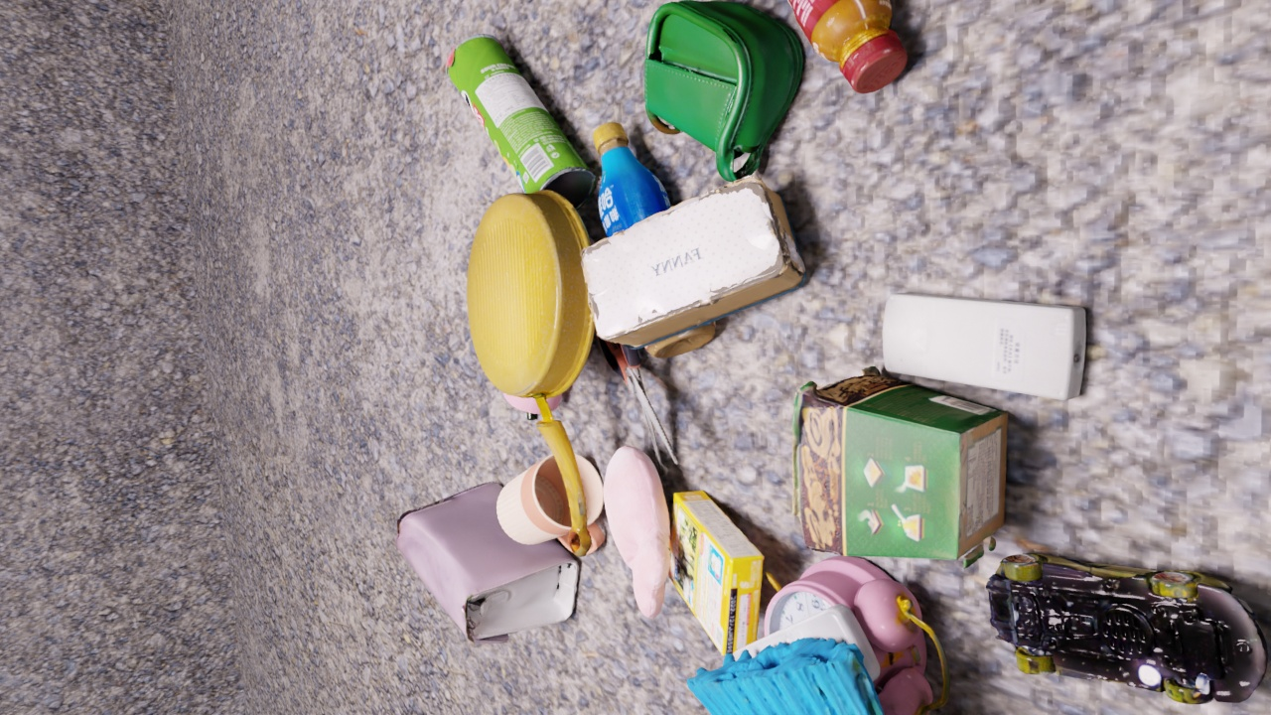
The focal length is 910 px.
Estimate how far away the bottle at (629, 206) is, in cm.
81.3
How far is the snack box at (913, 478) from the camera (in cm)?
59.4
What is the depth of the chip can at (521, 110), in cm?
95.6
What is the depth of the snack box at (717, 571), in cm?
78.3
